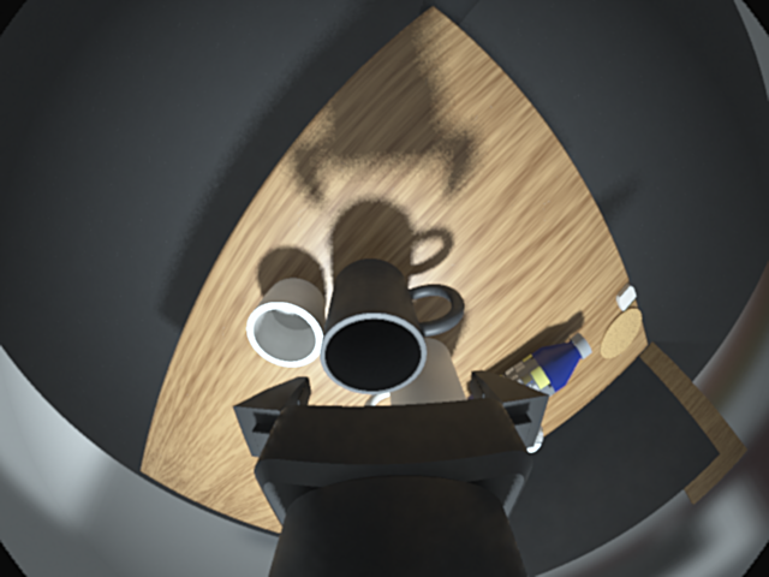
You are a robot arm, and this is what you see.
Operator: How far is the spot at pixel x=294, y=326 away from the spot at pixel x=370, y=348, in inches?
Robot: 3.1
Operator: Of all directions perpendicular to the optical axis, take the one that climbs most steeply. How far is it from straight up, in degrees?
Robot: 63
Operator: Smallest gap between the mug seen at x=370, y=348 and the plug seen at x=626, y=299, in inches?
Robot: 9.6
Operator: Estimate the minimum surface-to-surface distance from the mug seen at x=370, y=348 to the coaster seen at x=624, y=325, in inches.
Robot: 10.3
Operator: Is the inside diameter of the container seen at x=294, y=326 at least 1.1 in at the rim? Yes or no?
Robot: yes
